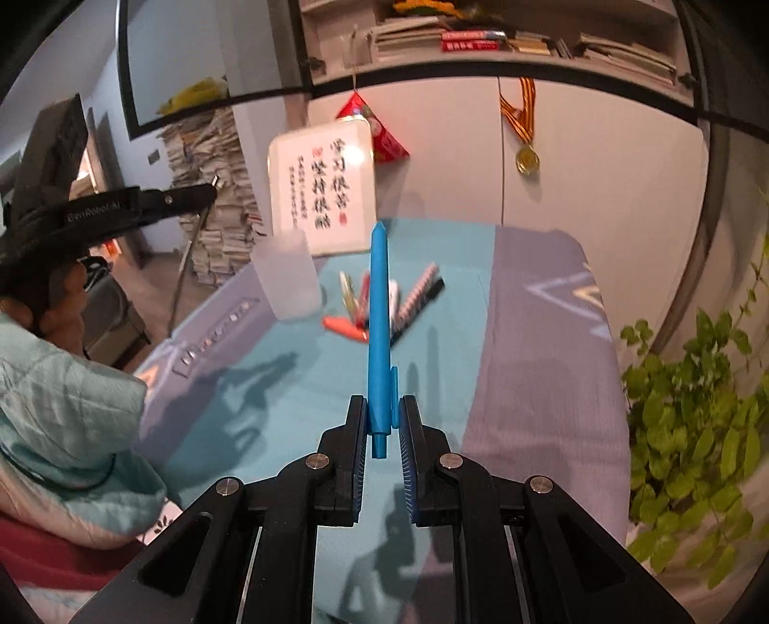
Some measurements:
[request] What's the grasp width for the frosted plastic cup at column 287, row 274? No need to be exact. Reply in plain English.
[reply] The frosted plastic cup at column 287, row 274 is roughly 68 millimetres across.
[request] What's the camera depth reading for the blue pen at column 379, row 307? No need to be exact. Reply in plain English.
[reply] The distance from the camera to the blue pen at column 379, row 307 comes out to 146 millimetres.
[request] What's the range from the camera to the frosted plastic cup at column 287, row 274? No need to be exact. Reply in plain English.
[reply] The camera is separated from the frosted plastic cup at column 287, row 274 by 320 millimetres.
